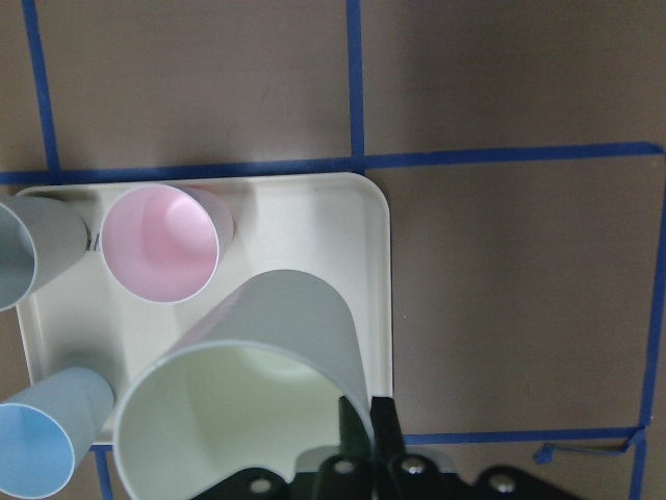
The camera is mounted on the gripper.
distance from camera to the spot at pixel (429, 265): 387 mm
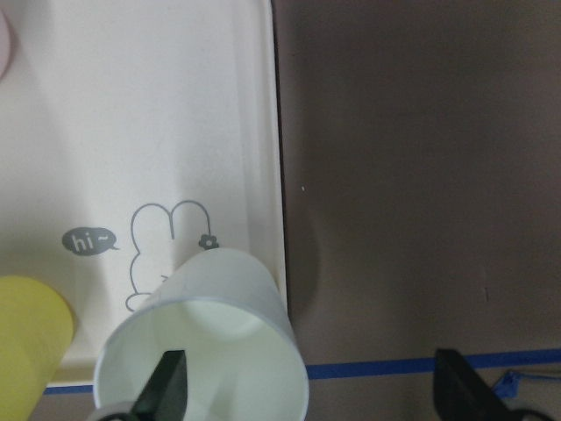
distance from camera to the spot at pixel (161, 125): 202 mm
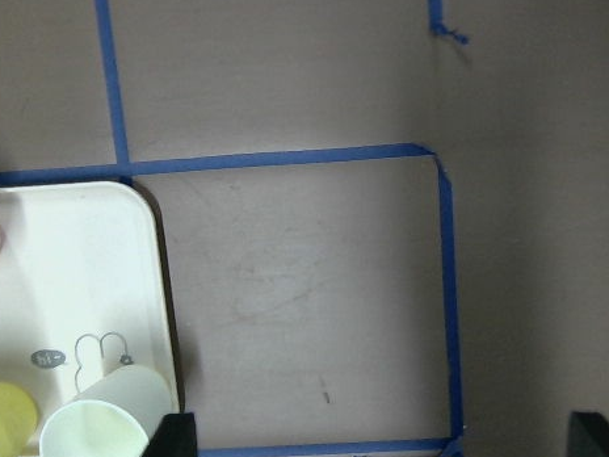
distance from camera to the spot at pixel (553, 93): 428 mm
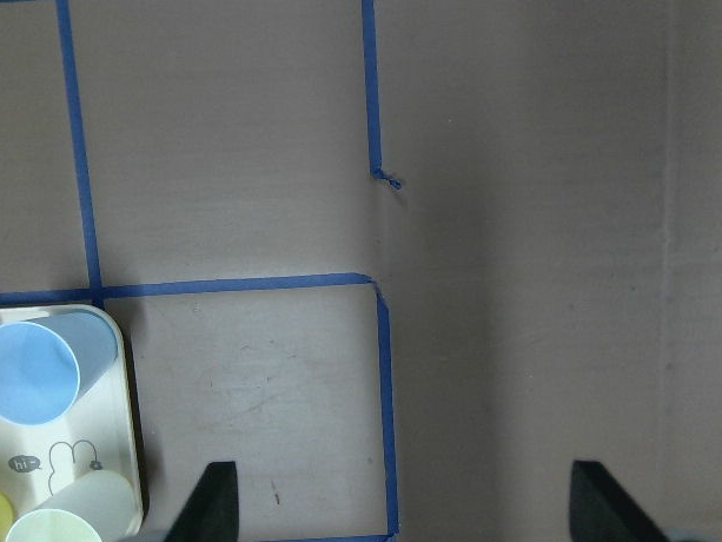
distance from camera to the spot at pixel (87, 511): 414 mm
